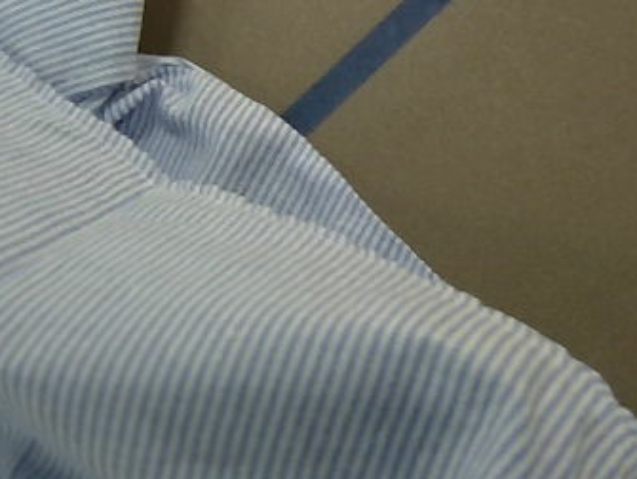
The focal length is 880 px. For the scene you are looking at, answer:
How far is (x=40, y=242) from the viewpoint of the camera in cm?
21.3

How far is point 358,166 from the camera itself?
0.21 metres

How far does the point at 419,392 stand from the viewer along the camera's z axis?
0.570ft

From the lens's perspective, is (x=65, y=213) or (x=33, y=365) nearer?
(x=33, y=365)

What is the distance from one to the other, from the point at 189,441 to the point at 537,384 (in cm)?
7.1

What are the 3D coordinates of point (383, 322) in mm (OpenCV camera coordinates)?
(13, 17, 179)

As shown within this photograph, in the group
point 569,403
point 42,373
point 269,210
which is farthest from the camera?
point 269,210

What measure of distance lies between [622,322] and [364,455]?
6.2cm

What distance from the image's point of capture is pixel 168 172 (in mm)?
226

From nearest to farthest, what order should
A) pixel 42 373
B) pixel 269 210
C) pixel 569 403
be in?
pixel 569 403
pixel 42 373
pixel 269 210

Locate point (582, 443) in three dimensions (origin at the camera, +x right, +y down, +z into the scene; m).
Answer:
(0.049, 0.038, 0.164)

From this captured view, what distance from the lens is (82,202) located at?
22.1 centimetres

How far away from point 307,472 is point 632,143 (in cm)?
10.3

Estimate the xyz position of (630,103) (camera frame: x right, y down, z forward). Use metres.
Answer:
(0.073, -0.032, 0.200)

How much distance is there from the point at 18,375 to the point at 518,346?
10.7cm

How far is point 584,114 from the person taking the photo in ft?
0.67

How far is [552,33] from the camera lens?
0.21 meters

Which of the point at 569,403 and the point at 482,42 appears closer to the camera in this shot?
the point at 569,403

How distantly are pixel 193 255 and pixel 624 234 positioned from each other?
0.318 feet

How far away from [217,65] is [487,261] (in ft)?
0.31

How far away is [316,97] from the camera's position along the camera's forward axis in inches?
8.85

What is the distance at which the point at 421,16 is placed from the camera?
22.4 cm

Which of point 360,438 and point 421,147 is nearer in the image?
point 360,438
